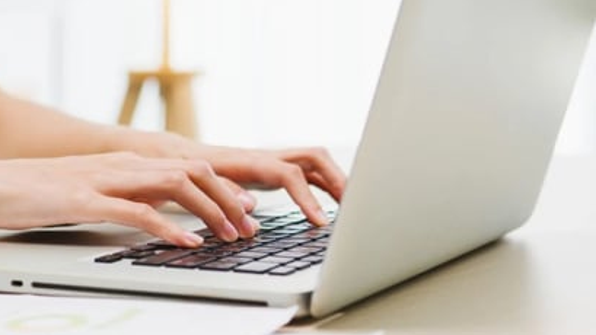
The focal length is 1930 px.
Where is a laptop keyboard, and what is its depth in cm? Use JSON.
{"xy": [241, 255], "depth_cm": 113.9}
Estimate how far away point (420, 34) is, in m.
1.00
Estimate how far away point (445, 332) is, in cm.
104.5
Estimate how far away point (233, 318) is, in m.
1.03
